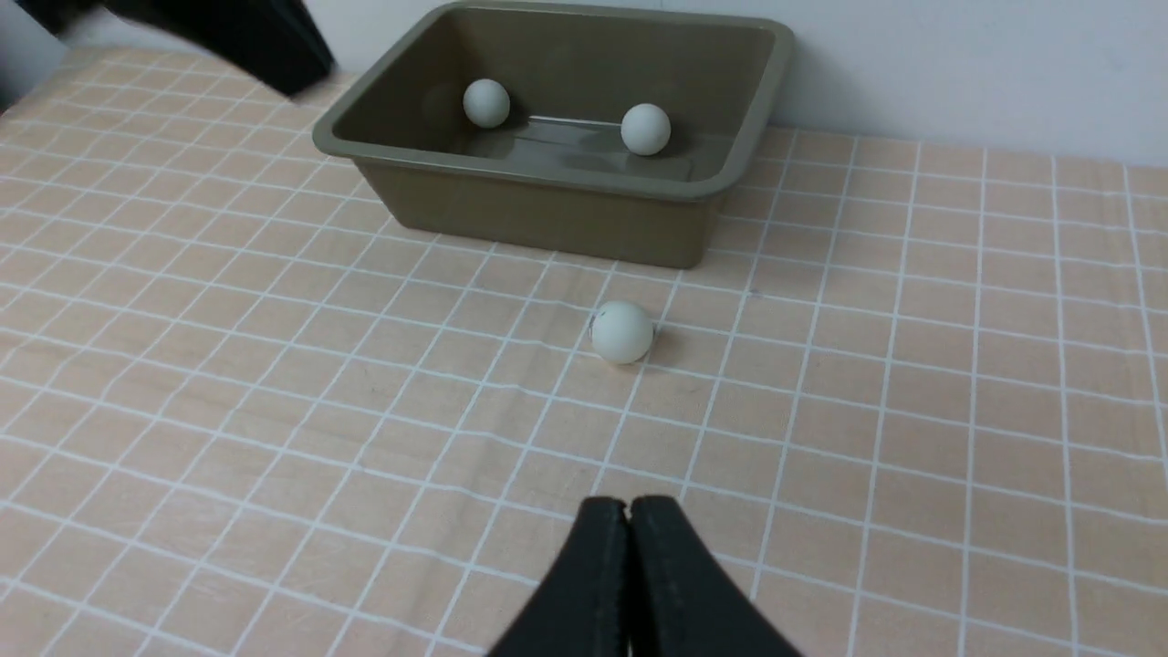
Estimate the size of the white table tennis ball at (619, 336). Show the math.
True span: about 3.8 cm
Edge pixels: (612, 361), (631, 303)
Apparent span = sqrt((631 - 612)^2 + (361 - 303)^2) = 61 px
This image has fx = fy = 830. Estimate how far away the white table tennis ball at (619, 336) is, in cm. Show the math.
Depth = focal length * true span / apparent span = 830 * 3.8 / 61 = 51.7 cm
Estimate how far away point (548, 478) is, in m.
0.47
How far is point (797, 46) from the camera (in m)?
0.65
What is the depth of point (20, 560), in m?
0.47
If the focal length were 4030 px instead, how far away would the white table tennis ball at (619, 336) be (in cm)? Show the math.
Depth = focal length * true span / apparent span = 4030 * 3.8 / 61 = 251.0 cm
